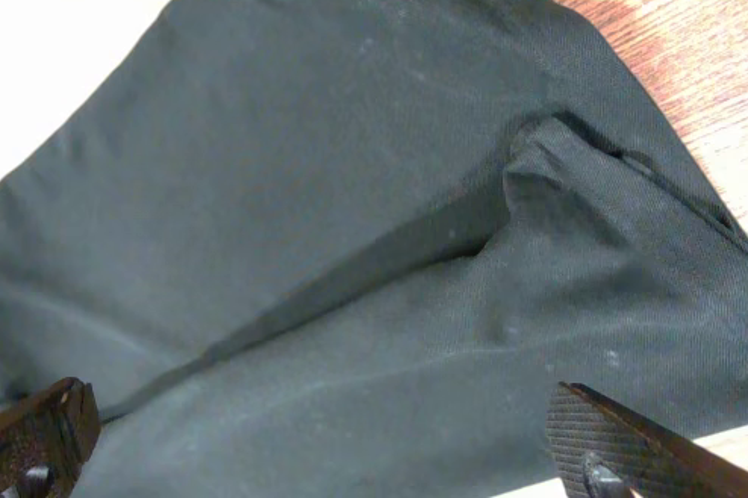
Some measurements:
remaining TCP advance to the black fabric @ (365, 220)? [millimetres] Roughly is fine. 146
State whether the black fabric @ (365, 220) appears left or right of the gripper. right
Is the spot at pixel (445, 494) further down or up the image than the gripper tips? down
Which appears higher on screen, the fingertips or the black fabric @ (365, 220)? the black fabric @ (365, 220)
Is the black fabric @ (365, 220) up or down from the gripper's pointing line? down
